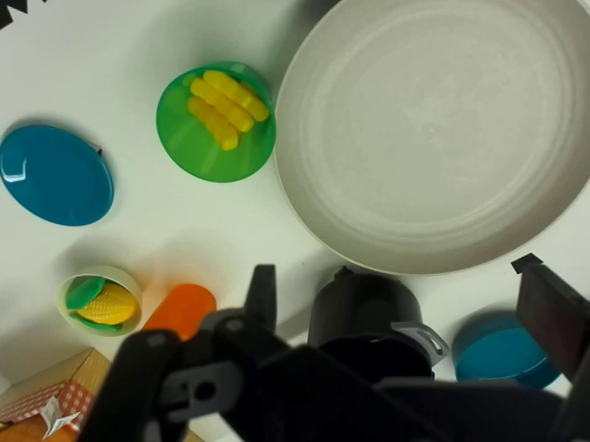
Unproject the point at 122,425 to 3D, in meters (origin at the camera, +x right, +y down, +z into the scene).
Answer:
(-0.031, 0.037, 0.083)

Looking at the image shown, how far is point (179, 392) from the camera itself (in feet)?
0.366

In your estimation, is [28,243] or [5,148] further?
[28,243]

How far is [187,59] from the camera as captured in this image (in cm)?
34.7

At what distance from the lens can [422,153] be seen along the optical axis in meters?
0.373

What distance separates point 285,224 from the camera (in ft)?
1.381

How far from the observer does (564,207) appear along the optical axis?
35.6 cm

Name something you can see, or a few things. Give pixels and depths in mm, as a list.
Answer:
- blue disc [57, 178]: 404 mm
- cream bowl [118, 275]: 436 mm
- green cup [177, 141]: 316 mm
- nearby teal pot [503, 352]: 487 mm
- round beige plate [441, 123]: 359 mm
- orange cup [183, 307]: 431 mm

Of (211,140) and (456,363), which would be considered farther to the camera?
(456,363)

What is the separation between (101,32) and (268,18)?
126 mm

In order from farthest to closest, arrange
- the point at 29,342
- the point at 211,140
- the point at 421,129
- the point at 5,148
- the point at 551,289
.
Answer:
the point at 29,342
the point at 5,148
the point at 421,129
the point at 211,140
the point at 551,289

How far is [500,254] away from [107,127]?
0.354 meters

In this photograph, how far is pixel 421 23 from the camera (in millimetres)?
321

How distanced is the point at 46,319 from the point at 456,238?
1.452ft

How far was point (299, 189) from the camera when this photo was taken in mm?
379

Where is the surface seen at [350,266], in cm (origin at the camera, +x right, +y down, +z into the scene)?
(5.4, 4.4, 44.2)

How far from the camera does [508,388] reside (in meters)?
0.092

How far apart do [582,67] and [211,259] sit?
1.153 ft
